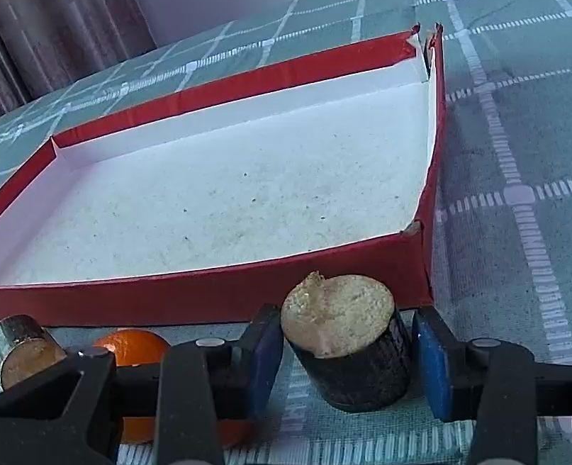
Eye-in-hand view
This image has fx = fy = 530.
Q1. In the actual world, pixel (443, 242) is how far from the red tray seen at (183, 293)?
A1. ~10.6 centimeters

Q2. In the actual world, the dark stump seen at (352, 343) is how far from pixel (407, 392)?
A2. ~4.6 centimeters

Q3. In the actual world, pixel (475, 74) is how far from pixel (318, 325)?
A3. ~24.2 centimeters

Q4. In the actual world, pixel (118, 290) is how far from pixel (301, 170)?
A4. ~12.6 centimeters

